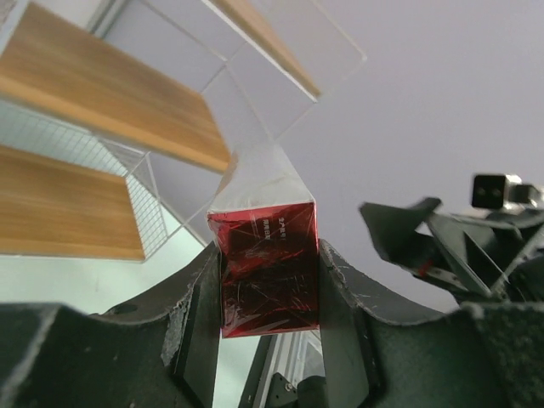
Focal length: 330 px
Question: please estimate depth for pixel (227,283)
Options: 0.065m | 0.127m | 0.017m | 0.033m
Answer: 0.127m

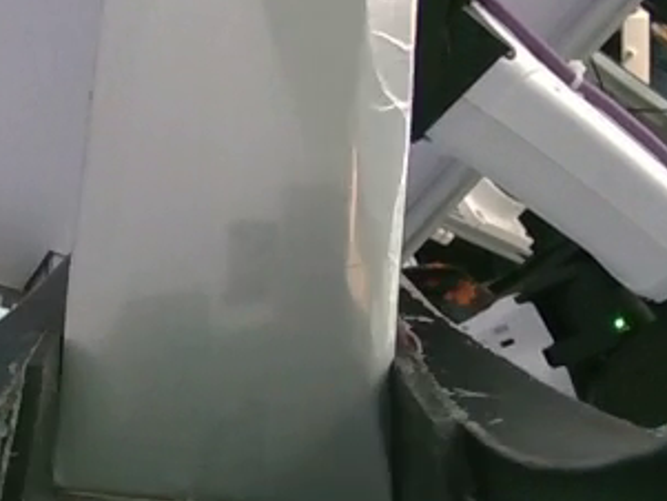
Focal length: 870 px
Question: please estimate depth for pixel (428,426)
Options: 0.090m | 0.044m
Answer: 0.090m

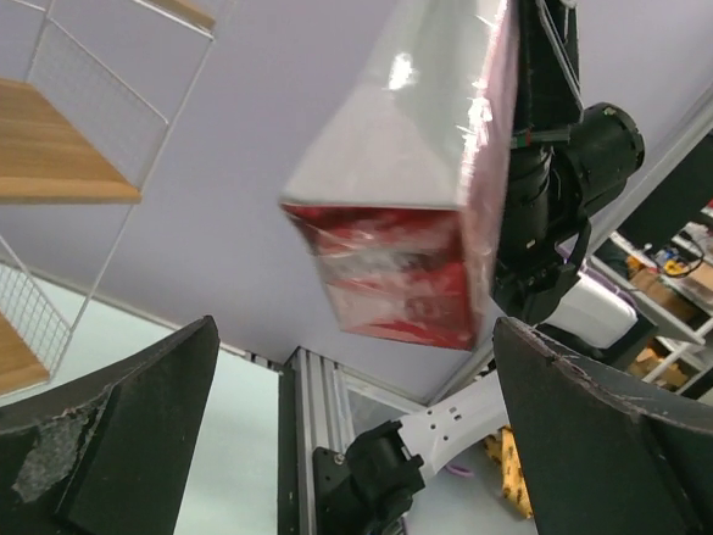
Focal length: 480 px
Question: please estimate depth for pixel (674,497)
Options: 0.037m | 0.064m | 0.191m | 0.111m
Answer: 0.064m

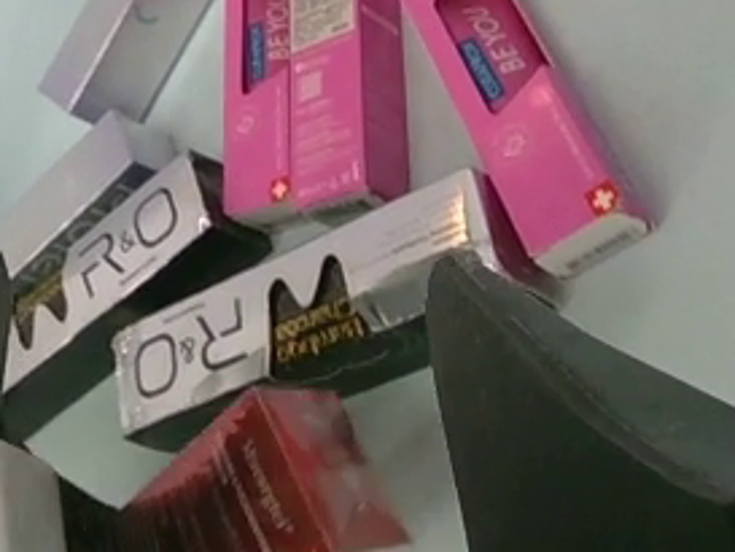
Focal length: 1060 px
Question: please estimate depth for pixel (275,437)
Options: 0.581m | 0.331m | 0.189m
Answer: 0.331m

